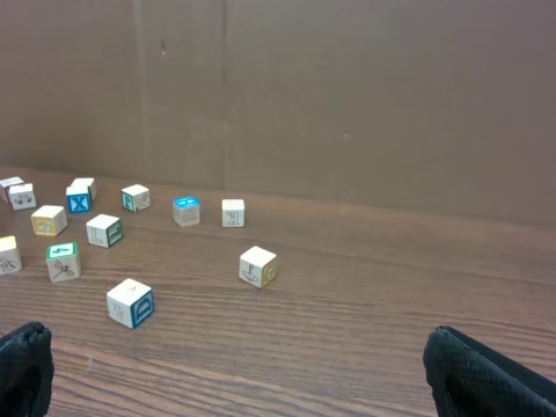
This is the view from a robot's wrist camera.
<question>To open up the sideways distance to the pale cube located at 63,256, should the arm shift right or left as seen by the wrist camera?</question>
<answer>right</answer>
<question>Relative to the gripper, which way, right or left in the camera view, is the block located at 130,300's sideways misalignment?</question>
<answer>left</answer>
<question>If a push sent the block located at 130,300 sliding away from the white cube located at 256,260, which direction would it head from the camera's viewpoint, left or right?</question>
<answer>left</answer>
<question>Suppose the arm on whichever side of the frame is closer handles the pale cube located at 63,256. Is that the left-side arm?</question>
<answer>yes</answer>
